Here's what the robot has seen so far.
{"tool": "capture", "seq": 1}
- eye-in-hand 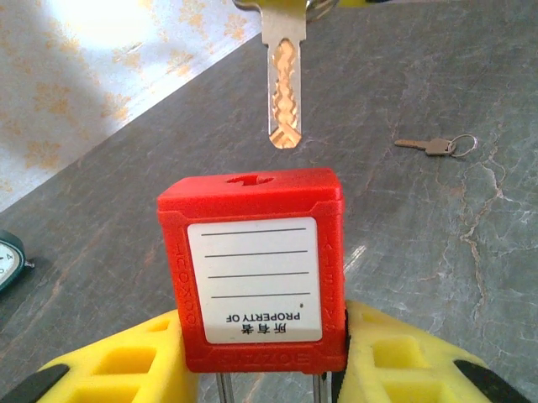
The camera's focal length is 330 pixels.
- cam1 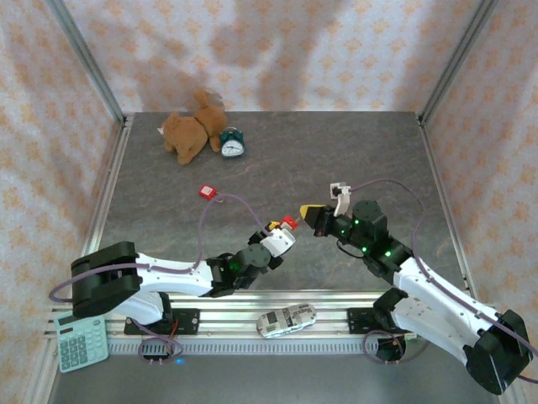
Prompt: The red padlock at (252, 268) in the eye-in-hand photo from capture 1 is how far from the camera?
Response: Maybe 72 millimetres.

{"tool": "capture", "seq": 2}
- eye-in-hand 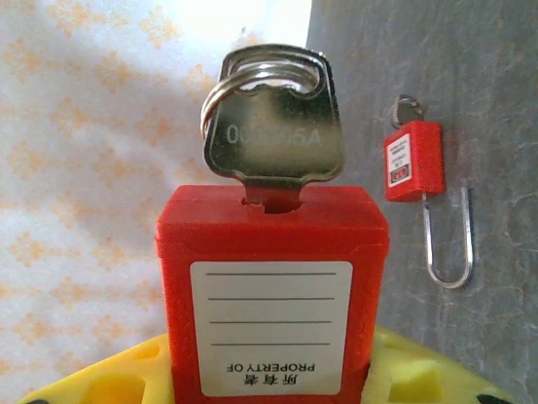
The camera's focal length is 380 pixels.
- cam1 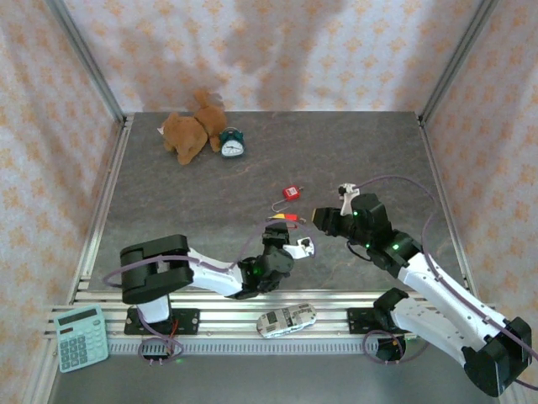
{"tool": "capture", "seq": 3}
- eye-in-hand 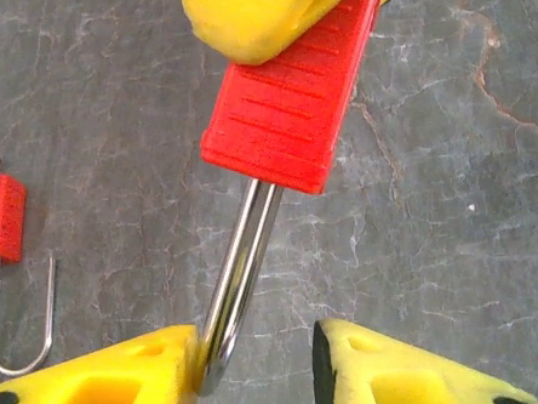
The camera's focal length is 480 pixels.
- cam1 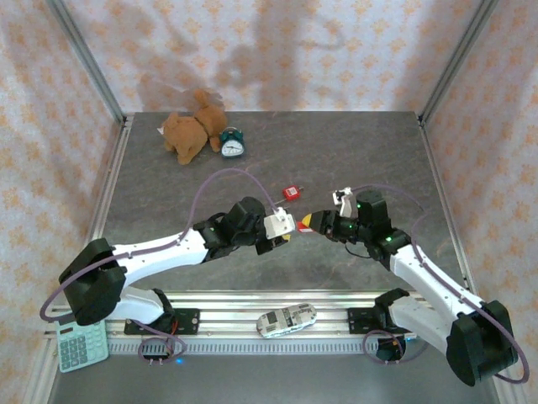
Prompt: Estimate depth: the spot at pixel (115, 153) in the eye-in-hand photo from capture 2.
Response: Approximately 591 millimetres.

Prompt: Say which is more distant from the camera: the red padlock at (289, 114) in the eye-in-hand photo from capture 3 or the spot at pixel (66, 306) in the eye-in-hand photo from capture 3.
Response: The spot at pixel (66, 306) in the eye-in-hand photo from capture 3 lies farther out.

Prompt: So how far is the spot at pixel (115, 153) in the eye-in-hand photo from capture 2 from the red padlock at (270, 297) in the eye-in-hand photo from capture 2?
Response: Looks like 586 millimetres.

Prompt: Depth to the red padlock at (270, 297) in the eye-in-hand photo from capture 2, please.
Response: Estimated at 63 millimetres.

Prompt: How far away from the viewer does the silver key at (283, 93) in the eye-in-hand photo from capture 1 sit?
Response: 74 millimetres or so.

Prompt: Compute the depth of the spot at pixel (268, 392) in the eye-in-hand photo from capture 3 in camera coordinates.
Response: About 209 millimetres.

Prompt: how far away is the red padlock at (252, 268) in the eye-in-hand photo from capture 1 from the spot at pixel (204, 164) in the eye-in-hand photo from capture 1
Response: About 355 millimetres.

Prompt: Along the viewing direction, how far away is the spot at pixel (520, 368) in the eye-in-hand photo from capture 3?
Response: Looks like 197 millimetres.

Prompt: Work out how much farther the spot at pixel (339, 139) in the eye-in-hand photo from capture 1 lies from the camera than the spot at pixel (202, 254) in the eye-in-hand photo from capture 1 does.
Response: Approximately 283 millimetres.

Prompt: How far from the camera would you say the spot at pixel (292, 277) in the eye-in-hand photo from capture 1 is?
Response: I'd estimate 72 millimetres.

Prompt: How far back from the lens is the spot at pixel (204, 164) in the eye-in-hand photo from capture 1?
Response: It's about 414 millimetres away.

